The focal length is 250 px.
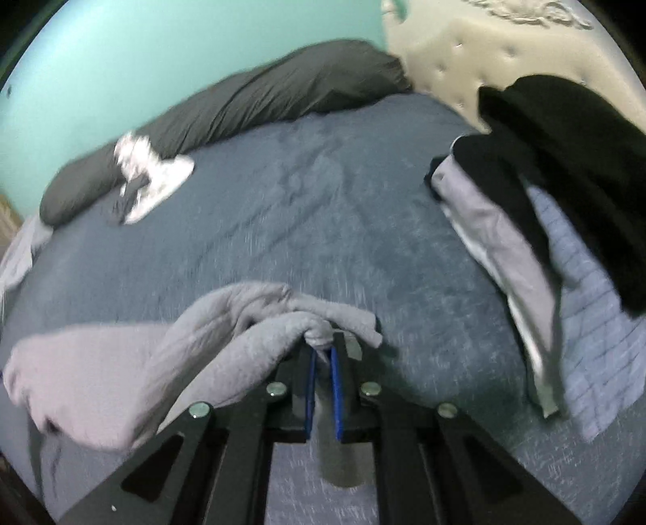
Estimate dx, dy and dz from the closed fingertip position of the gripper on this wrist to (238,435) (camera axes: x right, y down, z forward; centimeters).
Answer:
(-2.4, 0.6, -7.5)

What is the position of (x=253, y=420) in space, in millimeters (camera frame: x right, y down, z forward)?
(-20, 41, 61)

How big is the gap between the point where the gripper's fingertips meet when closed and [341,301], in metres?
0.129

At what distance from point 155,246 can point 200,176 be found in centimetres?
26.0

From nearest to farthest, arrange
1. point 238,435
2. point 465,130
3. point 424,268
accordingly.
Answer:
point 238,435 < point 424,268 < point 465,130

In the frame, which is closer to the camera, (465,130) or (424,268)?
(424,268)

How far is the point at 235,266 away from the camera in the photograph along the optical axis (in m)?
0.325

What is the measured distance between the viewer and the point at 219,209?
1.403 feet

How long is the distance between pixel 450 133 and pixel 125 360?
73.7 cm

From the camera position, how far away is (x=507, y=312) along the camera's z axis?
19.7 cm

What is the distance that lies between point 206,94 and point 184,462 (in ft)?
3.344

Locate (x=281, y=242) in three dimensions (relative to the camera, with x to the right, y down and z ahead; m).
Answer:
(-0.056, -0.049, 0.335)

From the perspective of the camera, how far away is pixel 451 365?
0.606 feet

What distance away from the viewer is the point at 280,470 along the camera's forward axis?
155mm

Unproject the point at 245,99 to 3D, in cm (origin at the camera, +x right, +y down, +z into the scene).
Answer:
(-24.4, -56.4, 61.0)

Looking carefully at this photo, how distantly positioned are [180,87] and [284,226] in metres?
0.967

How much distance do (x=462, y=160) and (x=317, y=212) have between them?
0.216 metres

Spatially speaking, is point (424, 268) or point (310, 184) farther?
point (310, 184)

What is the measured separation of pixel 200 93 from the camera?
67.3 cm

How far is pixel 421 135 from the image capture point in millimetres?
463

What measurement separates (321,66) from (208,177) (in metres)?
0.487

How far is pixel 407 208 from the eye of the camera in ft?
1.076

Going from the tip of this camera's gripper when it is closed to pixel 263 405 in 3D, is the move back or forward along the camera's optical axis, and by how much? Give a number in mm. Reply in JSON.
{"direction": "back", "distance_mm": 62}

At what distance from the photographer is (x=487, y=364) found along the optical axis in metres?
0.174

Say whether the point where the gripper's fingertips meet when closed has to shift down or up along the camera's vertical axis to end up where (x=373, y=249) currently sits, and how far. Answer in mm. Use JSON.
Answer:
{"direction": "up", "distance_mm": 72}

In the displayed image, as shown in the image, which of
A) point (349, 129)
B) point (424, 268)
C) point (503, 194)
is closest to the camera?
point (503, 194)

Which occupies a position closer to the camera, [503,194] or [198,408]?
[198,408]
